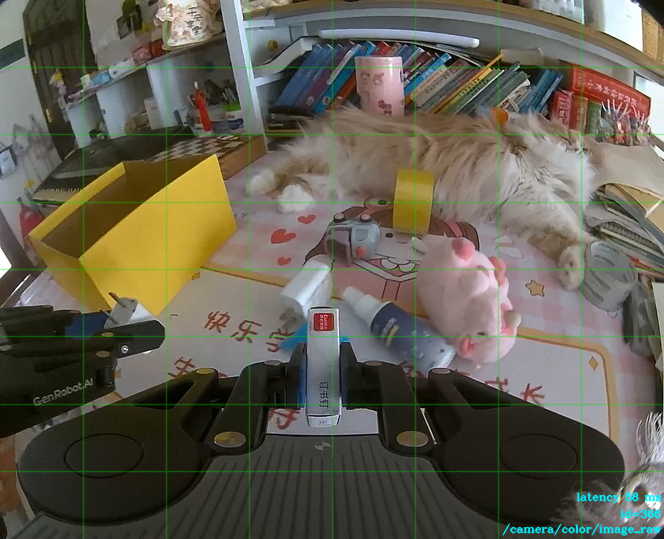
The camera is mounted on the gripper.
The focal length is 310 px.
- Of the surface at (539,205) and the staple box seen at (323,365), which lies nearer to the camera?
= staple box seen at (323,365)
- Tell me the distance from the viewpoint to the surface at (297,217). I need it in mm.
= 432
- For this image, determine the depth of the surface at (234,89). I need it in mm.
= 795
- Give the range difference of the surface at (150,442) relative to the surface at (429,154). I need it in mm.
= -309
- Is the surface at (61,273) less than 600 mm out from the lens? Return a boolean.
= True
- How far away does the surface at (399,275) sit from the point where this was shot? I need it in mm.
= 326
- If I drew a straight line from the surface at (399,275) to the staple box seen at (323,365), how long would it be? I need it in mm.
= 226
